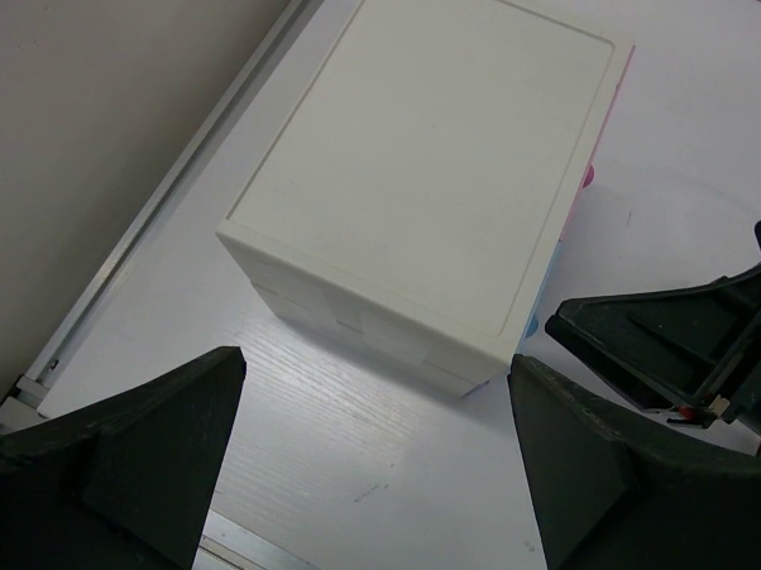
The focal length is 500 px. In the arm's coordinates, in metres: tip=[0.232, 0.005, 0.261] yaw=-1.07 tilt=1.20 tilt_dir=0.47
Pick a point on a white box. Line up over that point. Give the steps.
White box: pixel (395, 226)
Going straight down, the gripper lands at: (367, 430)
Offset right in the picture ≈ 0.011 m
Offset up in the picture ≈ 0.093 m
Picture right, in the arm's axes = (cos(yaw), sin(yaw)) = (cos(-1.07), sin(-1.07)) = (0.480, -0.877)
Picture up, in the arm's axes = (-sin(yaw), cos(yaw)) = (0.877, 0.480)
Move = offset right · picture right + offset up · picture up = 0.011 · (0.480, -0.877) + 0.093 · (0.877, 0.480) = (0.087, 0.035) m
New position = tip + move = (0.232, 0.005) + (0.087, 0.035) = (0.319, 0.040) m
Distance to move = √(0.087² + 0.035²) = 0.094 m
Lined up already (within 0.02 m)? 0.094 ≥ 0.02, so no
